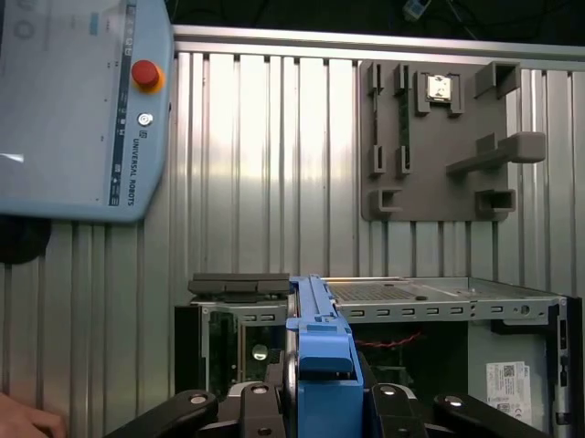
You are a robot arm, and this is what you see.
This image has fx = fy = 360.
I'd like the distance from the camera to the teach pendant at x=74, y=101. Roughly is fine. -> It's about 43 centimetres away.
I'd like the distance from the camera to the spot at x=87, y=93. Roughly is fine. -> It's about 43 centimetres away.
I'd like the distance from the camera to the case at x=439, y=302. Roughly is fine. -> It's about 31 centimetres away.
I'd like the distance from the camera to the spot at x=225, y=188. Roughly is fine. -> It's about 47 centimetres away.
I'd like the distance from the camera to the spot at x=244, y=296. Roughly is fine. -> It's about 32 centimetres away.
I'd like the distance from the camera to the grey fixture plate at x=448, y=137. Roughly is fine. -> It's about 49 centimetres away.
